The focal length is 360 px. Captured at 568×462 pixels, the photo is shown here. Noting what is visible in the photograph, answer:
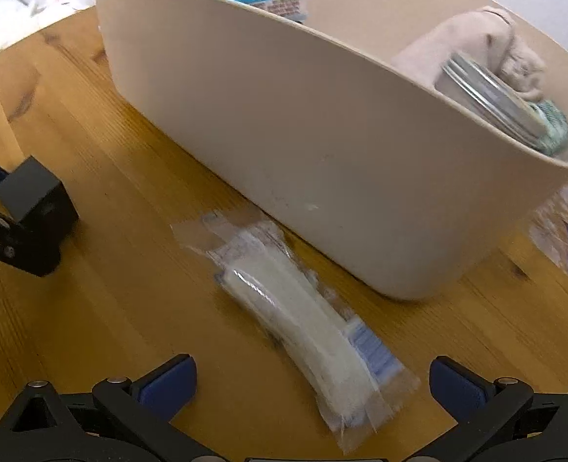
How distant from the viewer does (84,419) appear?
7.5 centimetres

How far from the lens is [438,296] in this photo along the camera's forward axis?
7.47 inches

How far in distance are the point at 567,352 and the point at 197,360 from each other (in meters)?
0.22

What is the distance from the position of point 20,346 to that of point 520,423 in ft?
0.69

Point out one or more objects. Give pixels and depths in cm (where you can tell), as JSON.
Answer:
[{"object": "clear plastic packet", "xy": [305, 322]}, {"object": "beige storage bin", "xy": [320, 137], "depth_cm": 13.3}]

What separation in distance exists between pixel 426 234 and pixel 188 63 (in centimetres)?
12.9

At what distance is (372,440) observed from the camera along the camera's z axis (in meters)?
0.14

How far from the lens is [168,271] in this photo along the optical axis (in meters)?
0.18

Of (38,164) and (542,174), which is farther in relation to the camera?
(38,164)

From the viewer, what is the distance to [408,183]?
119 millimetres

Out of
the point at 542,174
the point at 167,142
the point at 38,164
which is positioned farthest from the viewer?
the point at 167,142

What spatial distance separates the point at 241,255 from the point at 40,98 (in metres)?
0.26

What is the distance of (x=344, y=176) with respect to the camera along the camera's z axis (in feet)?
0.45

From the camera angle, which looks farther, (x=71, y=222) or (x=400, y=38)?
(x=400, y=38)

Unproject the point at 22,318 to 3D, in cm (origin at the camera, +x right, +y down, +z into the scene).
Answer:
(-14.1, 4.0, 15.6)

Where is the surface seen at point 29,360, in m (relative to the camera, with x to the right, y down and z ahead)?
(-0.130, 0.059, 0.144)

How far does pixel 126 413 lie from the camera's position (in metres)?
0.07

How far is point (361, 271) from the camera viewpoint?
0.577ft
